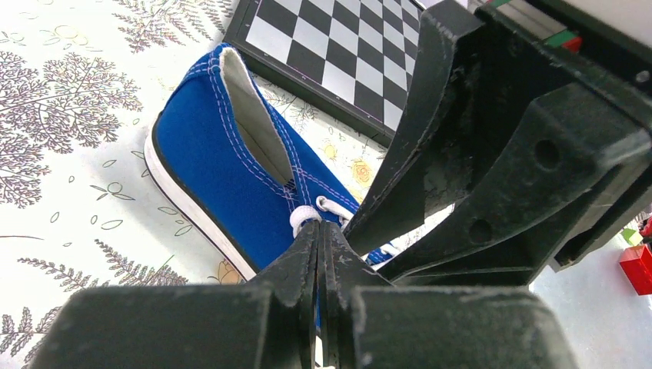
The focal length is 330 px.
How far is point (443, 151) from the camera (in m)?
0.128
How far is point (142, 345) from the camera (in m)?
0.030
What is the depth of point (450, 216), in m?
0.114
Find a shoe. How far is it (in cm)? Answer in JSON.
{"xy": [238, 172], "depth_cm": 16.5}
